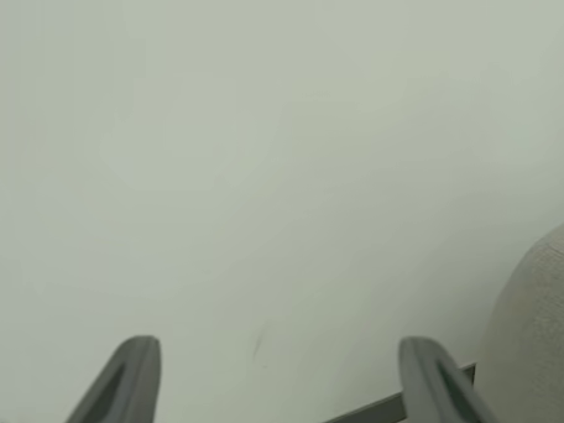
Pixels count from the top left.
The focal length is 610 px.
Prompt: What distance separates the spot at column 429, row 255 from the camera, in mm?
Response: approx. 759 millimetres

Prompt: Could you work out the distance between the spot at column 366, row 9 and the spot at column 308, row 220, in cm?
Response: approx. 22.0 centimetres

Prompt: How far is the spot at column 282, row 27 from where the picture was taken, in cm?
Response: approx. 58.3 centimetres

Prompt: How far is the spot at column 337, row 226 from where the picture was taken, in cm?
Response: approx. 68.1 centimetres

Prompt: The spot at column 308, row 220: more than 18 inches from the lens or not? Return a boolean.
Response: true

